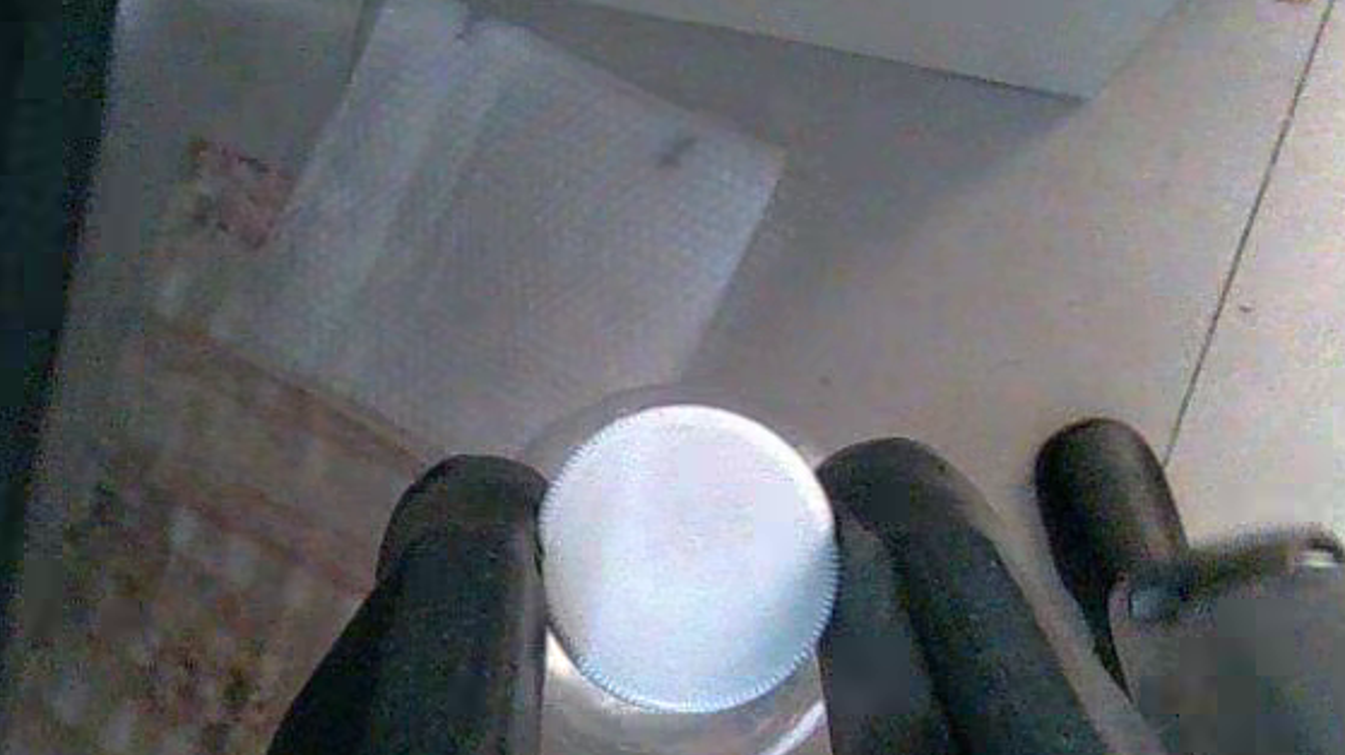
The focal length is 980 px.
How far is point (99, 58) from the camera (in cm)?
69.7
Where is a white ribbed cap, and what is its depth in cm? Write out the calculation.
Position in the image: (689, 530)
Endpoints: (674, 408), (705, 709)
Size in pixels = √((705 - 674)² + (709 - 408)²) = 303 px
True size ≈ 2.8 cm
Distance = focal length · true size / size in pixels = 980 · 2.8 / 303 = 9.1 cm
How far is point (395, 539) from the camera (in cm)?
8.7
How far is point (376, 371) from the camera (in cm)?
69.7
